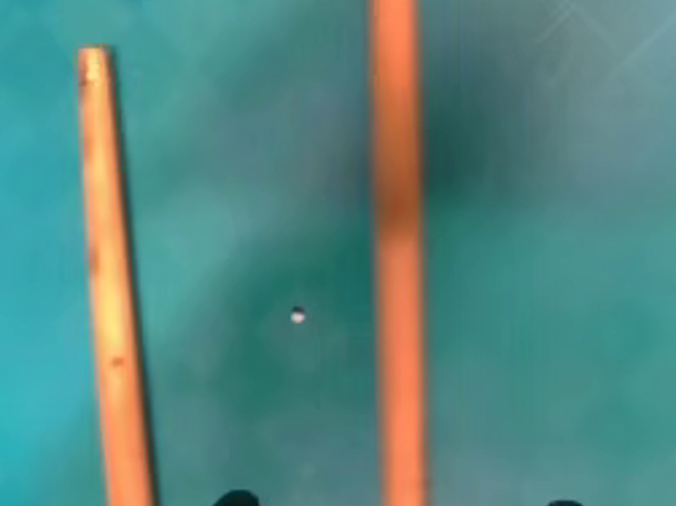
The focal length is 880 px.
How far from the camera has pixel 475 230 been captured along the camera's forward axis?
0.144 metres

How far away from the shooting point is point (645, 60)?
0.136 m

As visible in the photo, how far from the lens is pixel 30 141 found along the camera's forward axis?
151 mm

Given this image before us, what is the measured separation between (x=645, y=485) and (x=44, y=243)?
11.1 cm

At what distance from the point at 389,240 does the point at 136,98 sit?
4.8 centimetres

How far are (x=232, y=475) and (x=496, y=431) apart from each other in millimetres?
46

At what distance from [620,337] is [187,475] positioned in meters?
0.078

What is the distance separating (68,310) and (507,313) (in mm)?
75

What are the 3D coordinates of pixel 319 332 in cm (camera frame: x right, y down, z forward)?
(-0.3, 1.3, 14.9)

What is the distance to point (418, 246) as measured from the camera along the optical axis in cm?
14.5

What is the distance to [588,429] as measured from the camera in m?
0.146

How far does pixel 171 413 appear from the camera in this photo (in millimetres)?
155

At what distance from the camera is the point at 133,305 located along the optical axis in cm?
15.2

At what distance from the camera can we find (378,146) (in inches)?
5.64

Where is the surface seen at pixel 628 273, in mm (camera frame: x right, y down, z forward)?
(48, 3, 142)

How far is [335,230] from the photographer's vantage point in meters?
0.146

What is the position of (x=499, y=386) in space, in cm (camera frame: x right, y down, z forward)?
(2.8, 2.2, 14.7)
